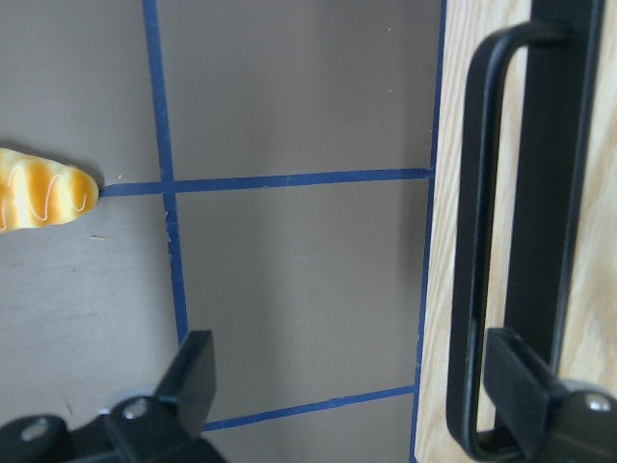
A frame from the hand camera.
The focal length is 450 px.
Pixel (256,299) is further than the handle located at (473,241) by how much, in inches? ~10 inches.
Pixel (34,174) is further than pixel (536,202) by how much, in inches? ~6 inches.
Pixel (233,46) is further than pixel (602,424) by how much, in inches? ~10 inches.
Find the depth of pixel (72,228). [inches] ~14 inches.
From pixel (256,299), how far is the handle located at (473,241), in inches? ~11 inches.
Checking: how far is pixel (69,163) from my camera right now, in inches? ~13 inches.
